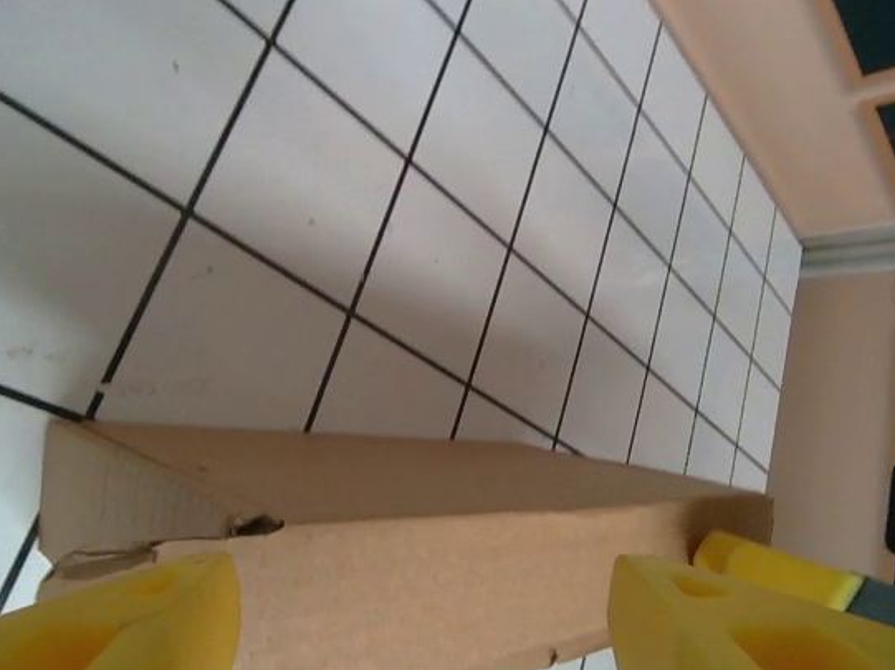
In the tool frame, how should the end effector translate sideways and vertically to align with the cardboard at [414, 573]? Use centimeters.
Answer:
left: 0.2 cm, down: 5.2 cm
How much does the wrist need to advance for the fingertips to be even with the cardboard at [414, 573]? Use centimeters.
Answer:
5.3 cm
